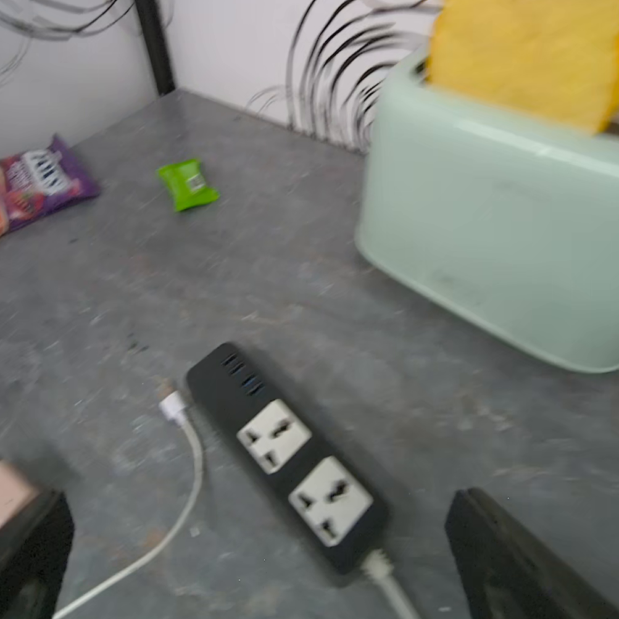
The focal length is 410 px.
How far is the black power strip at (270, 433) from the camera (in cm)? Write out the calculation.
Physical span ≈ 15.5 cm
Opposite edges: (205, 358), (371, 549)
Span in pixels = √((371 - 205)² + (549 - 358)²) = 253 px
Distance = focal length × physical span / span in pixels = 410 × 15.5 / 253 = 25.1 cm
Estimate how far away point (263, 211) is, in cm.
46.9
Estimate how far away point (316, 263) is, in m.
0.408
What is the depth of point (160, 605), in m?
0.241
